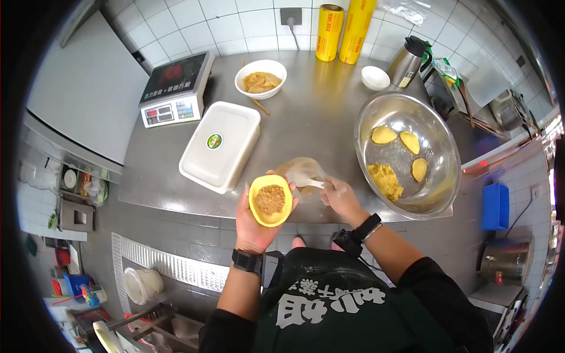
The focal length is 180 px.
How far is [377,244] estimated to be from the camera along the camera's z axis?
0.31 meters

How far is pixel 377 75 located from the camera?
1.921ft

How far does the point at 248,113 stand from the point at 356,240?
45.2cm

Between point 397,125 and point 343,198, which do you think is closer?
point 343,198

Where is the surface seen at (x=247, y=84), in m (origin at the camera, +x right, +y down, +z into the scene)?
(-0.171, -0.360, 0.602)

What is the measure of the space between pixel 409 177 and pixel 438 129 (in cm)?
21.4

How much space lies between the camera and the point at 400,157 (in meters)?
0.57

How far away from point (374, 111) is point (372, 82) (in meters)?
0.19

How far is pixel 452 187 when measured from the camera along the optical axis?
0.41m

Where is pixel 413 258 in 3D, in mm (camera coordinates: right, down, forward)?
(221, 144, 256)

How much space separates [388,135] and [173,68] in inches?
35.83

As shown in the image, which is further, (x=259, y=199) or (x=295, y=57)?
(x=295, y=57)

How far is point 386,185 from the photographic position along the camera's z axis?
1.587 feet

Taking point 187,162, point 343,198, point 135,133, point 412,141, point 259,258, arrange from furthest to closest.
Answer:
point 135,133 → point 412,141 → point 187,162 → point 343,198 → point 259,258

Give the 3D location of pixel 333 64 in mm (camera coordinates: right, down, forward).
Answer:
(189, -542, 708)

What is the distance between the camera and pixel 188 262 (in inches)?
48.61

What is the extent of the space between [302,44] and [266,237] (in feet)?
2.67

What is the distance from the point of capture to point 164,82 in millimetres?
539

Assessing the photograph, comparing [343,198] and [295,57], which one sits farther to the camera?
[295,57]

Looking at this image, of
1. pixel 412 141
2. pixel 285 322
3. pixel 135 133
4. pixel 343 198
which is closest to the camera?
pixel 285 322

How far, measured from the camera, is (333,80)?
29.10 inches

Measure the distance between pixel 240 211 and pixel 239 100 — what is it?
0.55 metres

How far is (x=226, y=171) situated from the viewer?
0.48 metres
